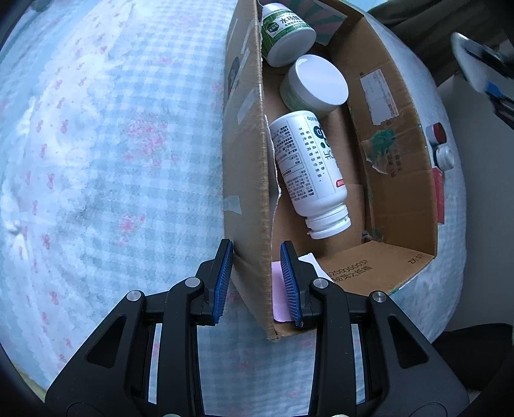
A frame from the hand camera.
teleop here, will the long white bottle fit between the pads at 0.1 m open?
Yes
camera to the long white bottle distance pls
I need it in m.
Around 0.14 m
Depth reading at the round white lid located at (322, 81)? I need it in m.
Around 0.15 m
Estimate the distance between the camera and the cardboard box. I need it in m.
Around 0.16 m
